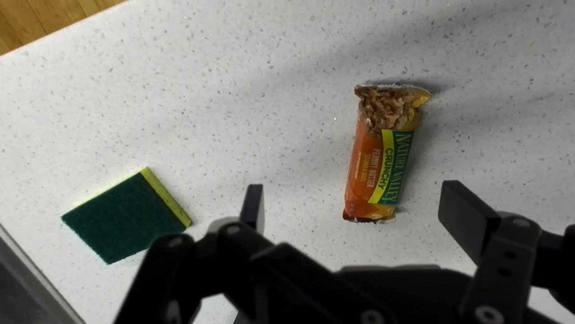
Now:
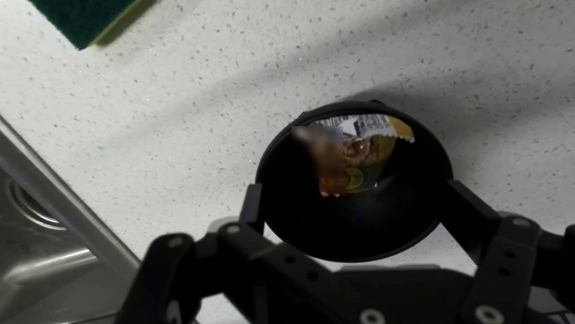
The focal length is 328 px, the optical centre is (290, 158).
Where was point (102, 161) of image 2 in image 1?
[110, 309]
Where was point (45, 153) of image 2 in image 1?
[72, 300]
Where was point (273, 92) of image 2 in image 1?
hidden
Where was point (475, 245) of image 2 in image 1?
on the gripper
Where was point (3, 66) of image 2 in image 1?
[56, 255]
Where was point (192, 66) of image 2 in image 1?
hidden
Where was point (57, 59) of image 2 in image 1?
[92, 257]
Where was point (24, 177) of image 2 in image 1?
[53, 311]
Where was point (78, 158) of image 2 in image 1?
[94, 306]
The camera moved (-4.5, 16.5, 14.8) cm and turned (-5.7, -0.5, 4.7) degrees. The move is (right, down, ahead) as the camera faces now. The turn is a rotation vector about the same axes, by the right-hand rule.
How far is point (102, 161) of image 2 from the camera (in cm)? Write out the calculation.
Match in image 1: (110, 309)
Lens distortion: small
Without the rotation = (110, 309) rotated by (5.7, 0.5, -4.7) degrees = (132, 284)
Parallax in y = 284 - 161 = 123 px
Pixels from centre = 284 - 158 = 126 px
Depth = (focal length * move down - pixels from centre * move ahead) / parallax = (328 * 16.5 - 126 * 14.8) / 123 = (5412 - 1864.8) / 123 = 3547.2 / 123 = 28.8 cm
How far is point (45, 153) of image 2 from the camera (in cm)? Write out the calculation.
Match in image 1: (72, 300)
Lens distortion: small
Without the rotation = (72, 300) rotated by (5.7, 0.5, -4.7) degrees = (95, 278)
Parallax in y = 278 - 153 = 125 px
Pixels from centre = 278 - 158 = 120 px
Depth = (focal length * move down - pixels from centre * move ahead) / parallax = (328 * 16.5 - 120 * 14.8) / 125 = (5412 - 1776) / 125 = 3636 / 125 = 29.1 cm
